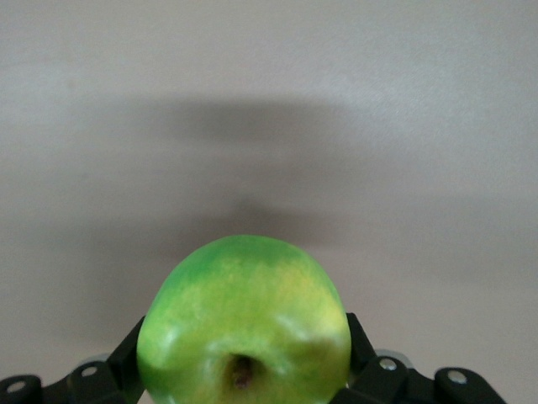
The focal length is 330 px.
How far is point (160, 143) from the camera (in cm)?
29.1
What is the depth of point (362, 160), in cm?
27.3
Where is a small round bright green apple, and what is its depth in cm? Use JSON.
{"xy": [245, 324], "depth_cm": 10.4}
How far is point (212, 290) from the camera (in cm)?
10.8
